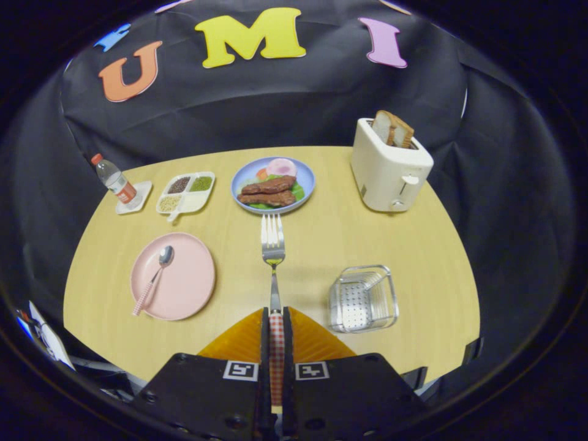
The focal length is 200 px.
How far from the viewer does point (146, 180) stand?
21.91 inches

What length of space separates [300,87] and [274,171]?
37.3 cm

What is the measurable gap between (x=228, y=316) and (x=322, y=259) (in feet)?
0.702

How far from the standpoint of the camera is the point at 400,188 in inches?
14.52

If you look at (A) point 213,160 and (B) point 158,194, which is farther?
(A) point 213,160

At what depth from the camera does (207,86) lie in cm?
47.4

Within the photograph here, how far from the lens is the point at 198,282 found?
12.88 inches

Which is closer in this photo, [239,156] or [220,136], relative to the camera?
[239,156]

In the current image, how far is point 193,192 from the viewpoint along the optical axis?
1.559ft

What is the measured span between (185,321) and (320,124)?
0.787 metres

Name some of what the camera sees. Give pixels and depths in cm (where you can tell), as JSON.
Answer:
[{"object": "fork", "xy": [272, 242]}, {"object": "coaster", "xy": [144, 190], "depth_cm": 50.1}, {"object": "wire cutlery holder", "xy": [362, 298]}, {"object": "pink plate", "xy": [187, 288], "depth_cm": 32.0}, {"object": "spoon", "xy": [156, 276], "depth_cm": 32.9}]

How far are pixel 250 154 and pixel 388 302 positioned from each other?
611 mm

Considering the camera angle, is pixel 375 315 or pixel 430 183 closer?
pixel 375 315

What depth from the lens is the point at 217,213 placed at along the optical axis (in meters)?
0.454

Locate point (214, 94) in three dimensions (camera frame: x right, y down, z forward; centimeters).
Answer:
(-26.7, -51.2, 50.9)

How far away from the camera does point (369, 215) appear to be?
1.443 ft

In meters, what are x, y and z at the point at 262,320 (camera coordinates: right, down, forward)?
(-0.020, 0.077, 0.117)

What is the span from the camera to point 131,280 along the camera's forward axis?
0.294 metres
